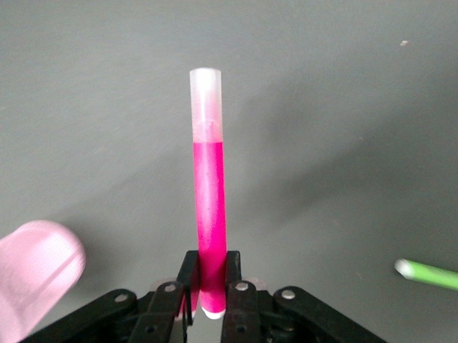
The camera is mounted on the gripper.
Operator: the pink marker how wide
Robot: 1.6 cm.
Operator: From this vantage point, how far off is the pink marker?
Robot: 14.2 cm.
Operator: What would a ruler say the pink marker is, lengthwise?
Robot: 13.0 cm.
